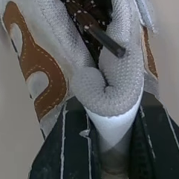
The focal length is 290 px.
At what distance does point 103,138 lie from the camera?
75 mm

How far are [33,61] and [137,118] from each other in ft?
0.17

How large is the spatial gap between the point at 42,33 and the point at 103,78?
3.4 cm

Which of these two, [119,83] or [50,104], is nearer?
[119,83]

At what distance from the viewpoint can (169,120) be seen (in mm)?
71

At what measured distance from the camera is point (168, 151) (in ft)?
0.22

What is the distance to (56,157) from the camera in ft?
0.21

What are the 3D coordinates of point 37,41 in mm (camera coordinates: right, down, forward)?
(-19, -18, 107)

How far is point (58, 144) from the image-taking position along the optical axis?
0.07 m

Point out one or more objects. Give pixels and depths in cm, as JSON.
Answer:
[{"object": "grey shoe", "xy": [60, 16], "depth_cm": 9.2}]

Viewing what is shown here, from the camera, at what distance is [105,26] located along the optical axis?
0.09 meters

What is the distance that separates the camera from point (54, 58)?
0.329ft

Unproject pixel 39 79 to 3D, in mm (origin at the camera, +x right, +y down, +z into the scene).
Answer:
(-19, -4, 110)

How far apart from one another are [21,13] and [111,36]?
1.75 inches

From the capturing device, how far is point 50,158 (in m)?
0.07

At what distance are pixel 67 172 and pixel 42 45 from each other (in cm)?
5.5
